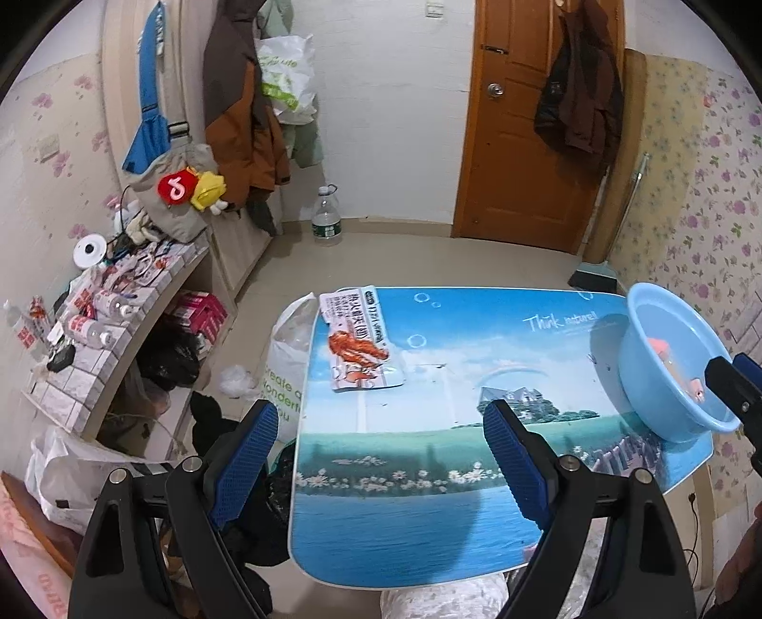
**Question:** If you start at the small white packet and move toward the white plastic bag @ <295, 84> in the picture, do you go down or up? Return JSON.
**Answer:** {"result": "up"}

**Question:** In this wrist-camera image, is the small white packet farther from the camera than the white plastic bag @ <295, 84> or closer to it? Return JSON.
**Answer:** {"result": "closer"}

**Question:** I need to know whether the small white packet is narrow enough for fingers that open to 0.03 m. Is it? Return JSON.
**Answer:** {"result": false}

